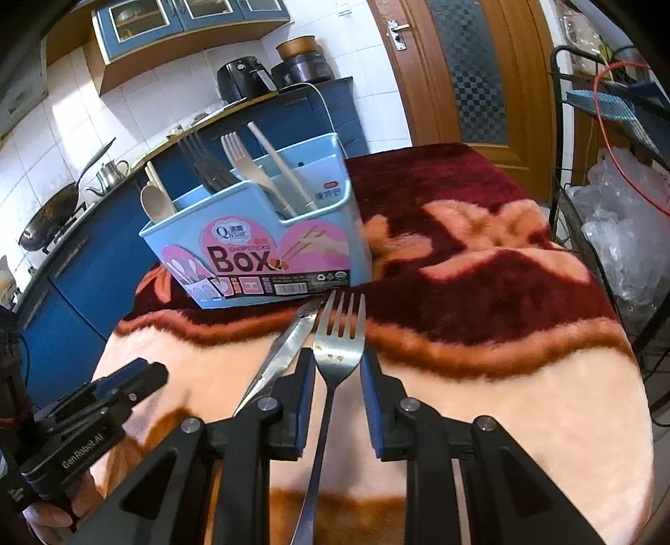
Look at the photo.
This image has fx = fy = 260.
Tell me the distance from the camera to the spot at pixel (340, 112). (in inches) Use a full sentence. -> From the lens, the spot at pixel (340, 112) is about 44.6 in away.
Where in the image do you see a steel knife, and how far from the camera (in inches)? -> (285, 352), 6.7 in
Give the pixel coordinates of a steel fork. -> (335, 356)
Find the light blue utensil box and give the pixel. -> (268, 243)
